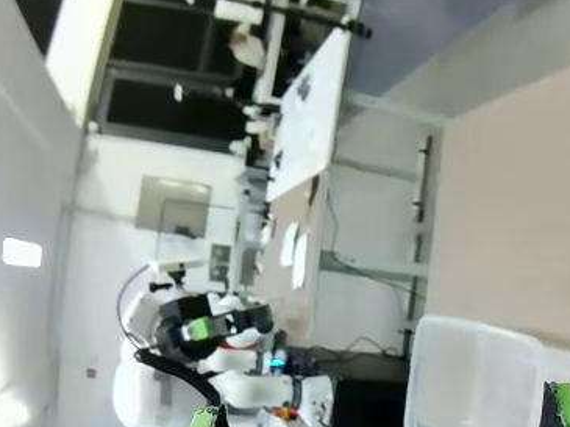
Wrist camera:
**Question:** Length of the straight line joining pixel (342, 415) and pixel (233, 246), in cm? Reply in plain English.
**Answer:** The distance from pixel (342, 415) to pixel (233, 246) is 345.6 centimetres.

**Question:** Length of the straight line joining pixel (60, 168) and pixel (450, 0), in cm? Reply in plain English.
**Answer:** The distance from pixel (60, 168) to pixel (450, 0) is 354.2 centimetres.

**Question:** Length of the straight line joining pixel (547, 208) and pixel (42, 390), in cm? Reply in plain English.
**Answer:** The distance from pixel (547, 208) to pixel (42, 390) is 512.4 centimetres.

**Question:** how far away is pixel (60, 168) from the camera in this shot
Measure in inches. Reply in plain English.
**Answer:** The depth of pixel (60, 168) is 191.2 inches.

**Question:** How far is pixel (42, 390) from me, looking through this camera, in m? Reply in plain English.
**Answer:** From where the picture was taken, pixel (42, 390) is about 4.816 metres away.

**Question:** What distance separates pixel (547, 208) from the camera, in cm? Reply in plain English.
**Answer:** Pixel (547, 208) sits 74.1 centimetres from the camera.

